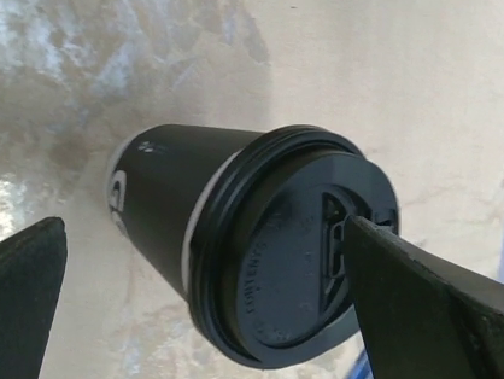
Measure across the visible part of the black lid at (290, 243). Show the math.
Actual size ≈ 8.3 cm
Endpoints: (243, 364), (333, 136)
Apparent size = sqrt((333 - 243)^2 + (364 - 136)^2) = 245 px
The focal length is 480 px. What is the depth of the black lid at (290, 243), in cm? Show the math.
Depth = focal length * actual size / apparent size = 480 * 8.3 / 245 = 16.3 cm
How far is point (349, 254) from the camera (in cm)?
14.5
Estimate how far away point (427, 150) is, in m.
0.411
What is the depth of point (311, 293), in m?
0.169
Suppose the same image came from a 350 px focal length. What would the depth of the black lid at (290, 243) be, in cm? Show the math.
Depth = focal length * actual size / apparent size = 350 * 8.3 / 245 = 11.9 cm
